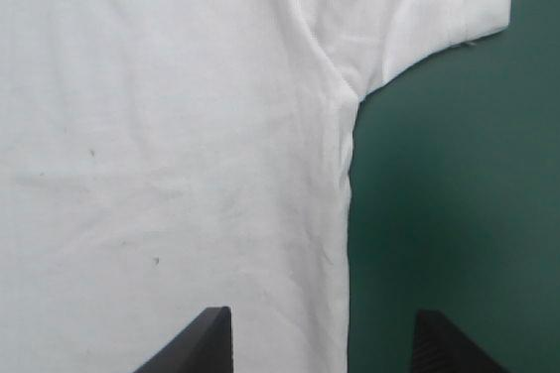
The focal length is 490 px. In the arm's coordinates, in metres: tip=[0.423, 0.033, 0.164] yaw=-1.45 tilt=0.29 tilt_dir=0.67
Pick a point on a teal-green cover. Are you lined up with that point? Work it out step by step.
Teal-green cover: at (496, 219)
Where the gripper would land: (349, 274)
Offset right in the picture ~ 0.056 m
Offset up in the picture ~ 0.023 m
Picture right, in the arm's axes = (cos(yaw), sin(yaw)) = (cos(-1.45), sin(-1.45)) = (0.121, -0.993)
Picture up, in the arm's axes = (-sin(yaw), cos(yaw)) = (0.993, 0.121)
Move = offset right * picture right + offset up * picture up = 0.056 * (0.121, -0.993) + 0.023 * (0.993, 0.121) = (0.030, -0.053) m
Goal = tip + move = (0.423, 0.033) + (0.030, -0.053) = (0.453, -0.020) m
Distance to move = sqrt(0.030**2 + (-0.053)**2) = 0.061 m
Lined up (within 0.02 m)? 0.061 >= 0.02, so no
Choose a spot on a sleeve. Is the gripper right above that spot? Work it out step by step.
Sleeve: at (427, 30)
Where the gripper would land: (349, 274)
Offset right in the picture ~ 0.027 m
Offset up in the picture ~ 0.094 m
Picture right, in the arm's axes = (cos(yaw), sin(yaw)) = (cos(-1.45), sin(-1.45)) = (0.121, -0.993)
Picture up, in the arm's axes = (-sin(yaw), cos(yaw)) = (0.993, 0.121)
Move = offset right * picture right + offset up * picture up = 0.027 * (0.121, -0.993) + 0.094 * (0.993, 0.121) = (0.097, -0.015) m
Goal = tip + move = (0.423, 0.033) + (0.097, -0.015) = (0.520, 0.018) m
Distance to move = sqrt(0.097**2 + (-0.015)**2) = 0.098 m
Lined up (within 0.02 m)? 0.098 >= 0.02, so no
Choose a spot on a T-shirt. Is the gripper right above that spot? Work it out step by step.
T-shirt: at (170, 169)
Where the gripper would land: (349, 274)
Offset right in the picture ~ -0.077 m
Offset up in the picture ~ 0.041 m
Picture right, in the arm's axes = (cos(yaw), sin(yaw)) = (cos(-1.45), sin(-1.45)) = (0.121, -0.993)
Picture up, in the arm's axes = (-sin(yaw), cos(yaw)) = (0.993, 0.121)
Move = offset right * picture right + offset up * picture up = -0.077 * (0.121, -0.993) + 0.041 * (0.993, 0.121) = (0.031, 0.081) m
Goal = tip + move = (0.423, 0.033) + (0.031, 0.081) = (0.454, 0.114) m
Distance to move = sqrt(0.031**2 + 0.081**2) = 0.087 m
Lined up (within 0.02 m)? 0.087 >= 0.02, so no
